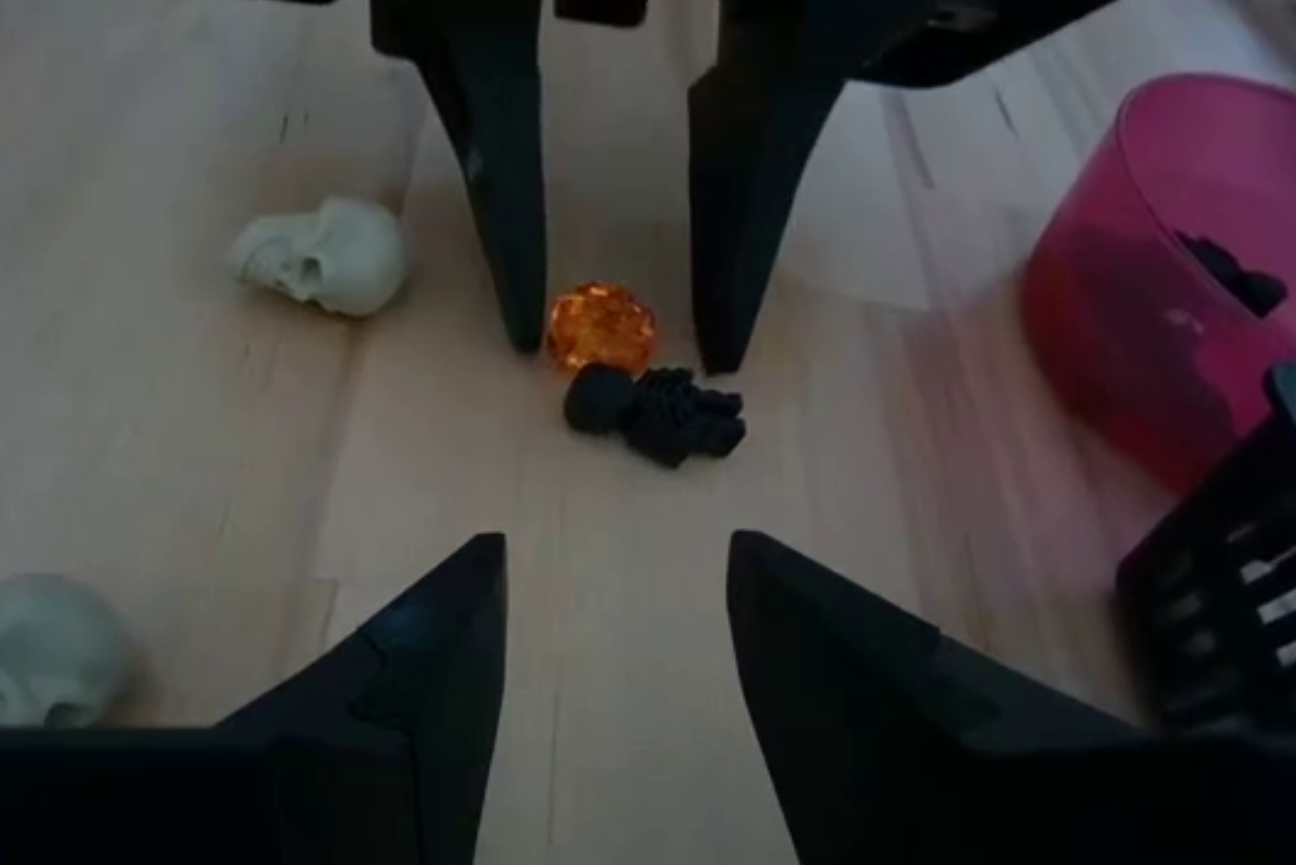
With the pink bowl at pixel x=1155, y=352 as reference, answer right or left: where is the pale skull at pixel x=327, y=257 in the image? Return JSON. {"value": "left"}
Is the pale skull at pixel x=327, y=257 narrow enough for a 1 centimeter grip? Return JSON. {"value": false}
